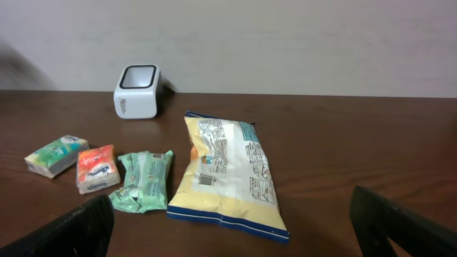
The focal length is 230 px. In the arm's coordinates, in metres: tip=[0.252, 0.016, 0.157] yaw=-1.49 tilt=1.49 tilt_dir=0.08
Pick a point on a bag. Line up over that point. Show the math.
Bag: at (226, 195)
Where the gripper would land: below the picture
Error right in the picture ≈ -0.003 m
Error up in the picture ≈ 0.114 m
Picture right, in the arm's axes = (cos(yaw), sin(yaw)) = (cos(-1.49), sin(-1.49)) = (0.081, -0.997)
Picture up, in the arm's axes = (-sin(yaw), cos(yaw)) = (0.997, 0.081)
Move = error right × picture right + error up × picture up = -0.003 × (0.081, -0.997) + 0.114 × (0.997, 0.081) = (0.113, 0.012) m
New position = tip + move = (0.252, 0.016) + (0.113, 0.012) = (0.365, 0.028) m
Distance to move = √(0.113² + 0.012²) = 0.114 m
Lined up to begin with (within 0.02 m)? 0.114 ≥ 0.02, so no
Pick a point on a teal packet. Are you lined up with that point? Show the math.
Teal packet: at (140, 197)
Where the gripper would land: below the picture
Error right in the picture ≈ -0.105 m
Error up in the picture ≈ 0.135 m
Picture right, in the arm's axes = (cos(yaw), sin(yaw)) = (cos(-1.49), sin(-1.49)) = (0.081, -0.997)
Picture up, in the arm's axes = (-sin(yaw), cos(yaw)) = (0.997, 0.081)
Move = error right × picture right + error up × picture up = -0.105 × (0.081, -0.997) + 0.135 × (0.997, 0.081) = (0.126, 0.116) m
New position = tip + move = (0.252, 0.016) + (0.126, 0.116) = (0.378, 0.132) m
Distance to move = √(0.126² + 0.116²) = 0.171 m
Lined up (within 0.02 m)? 0.171 ≥ 0.02, so no
